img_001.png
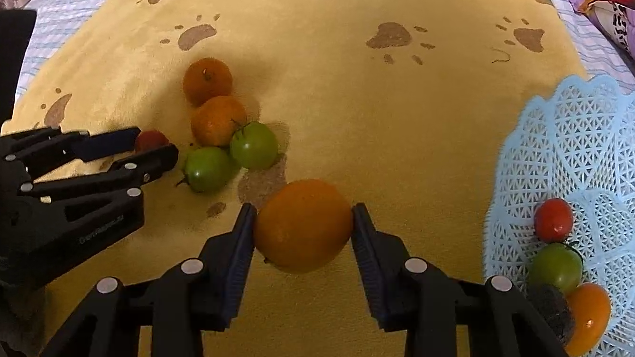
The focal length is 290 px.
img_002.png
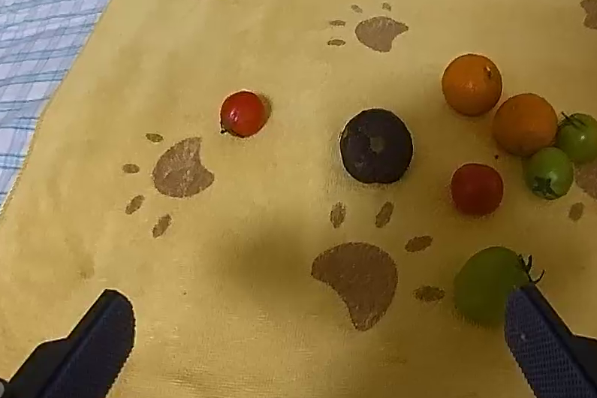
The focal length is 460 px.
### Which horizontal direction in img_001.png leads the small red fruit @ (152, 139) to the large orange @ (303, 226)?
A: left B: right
B: right

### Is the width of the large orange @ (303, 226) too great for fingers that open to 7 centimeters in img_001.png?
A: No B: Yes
A: No

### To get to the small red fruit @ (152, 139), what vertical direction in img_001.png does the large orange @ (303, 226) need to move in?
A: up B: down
A: up

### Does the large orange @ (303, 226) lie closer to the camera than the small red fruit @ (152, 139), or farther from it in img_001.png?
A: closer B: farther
A: closer

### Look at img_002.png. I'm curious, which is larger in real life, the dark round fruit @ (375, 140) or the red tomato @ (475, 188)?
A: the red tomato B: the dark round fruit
B: the dark round fruit

